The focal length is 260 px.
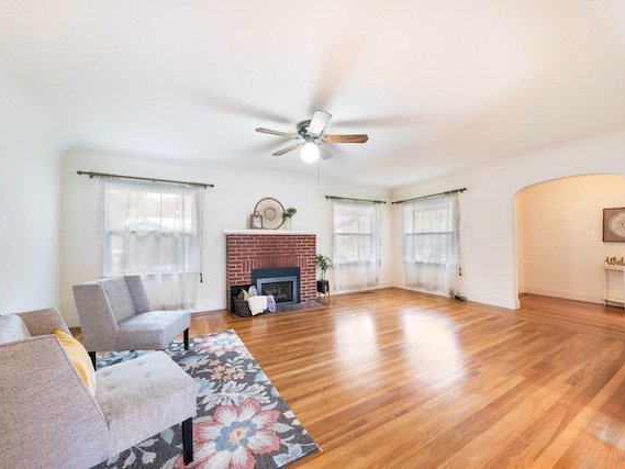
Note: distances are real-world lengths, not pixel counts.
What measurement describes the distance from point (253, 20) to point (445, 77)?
153 centimetres

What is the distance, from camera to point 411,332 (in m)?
3.35

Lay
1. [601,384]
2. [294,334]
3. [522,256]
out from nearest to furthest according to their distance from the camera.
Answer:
1. [601,384]
2. [294,334]
3. [522,256]

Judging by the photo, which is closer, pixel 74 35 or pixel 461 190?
pixel 74 35

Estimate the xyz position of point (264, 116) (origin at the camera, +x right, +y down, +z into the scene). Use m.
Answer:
(-0.50, -1.21, 2.70)

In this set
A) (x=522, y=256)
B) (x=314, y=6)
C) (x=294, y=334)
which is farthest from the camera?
(x=522, y=256)

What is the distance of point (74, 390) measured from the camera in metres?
1.05

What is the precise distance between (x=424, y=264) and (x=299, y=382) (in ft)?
14.4

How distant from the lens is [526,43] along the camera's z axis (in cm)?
179

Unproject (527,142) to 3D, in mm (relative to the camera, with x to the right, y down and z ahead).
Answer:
(2862, -1230, 3603)

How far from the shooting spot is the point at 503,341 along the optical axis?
3.06 m

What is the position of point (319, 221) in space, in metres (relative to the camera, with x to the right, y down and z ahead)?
(0.13, -0.28, 5.54)

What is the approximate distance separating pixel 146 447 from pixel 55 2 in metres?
2.52

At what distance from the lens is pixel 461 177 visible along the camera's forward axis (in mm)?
5065

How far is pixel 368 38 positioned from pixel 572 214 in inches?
224

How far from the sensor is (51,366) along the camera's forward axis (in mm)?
1009

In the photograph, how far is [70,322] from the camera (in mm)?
3500

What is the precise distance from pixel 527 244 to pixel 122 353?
7.30 metres

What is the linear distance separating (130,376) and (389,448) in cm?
151

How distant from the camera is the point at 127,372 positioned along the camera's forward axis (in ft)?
4.89

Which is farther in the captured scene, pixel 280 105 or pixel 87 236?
pixel 87 236

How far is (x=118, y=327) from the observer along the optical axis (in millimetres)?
2263

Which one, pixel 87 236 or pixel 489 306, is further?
pixel 489 306
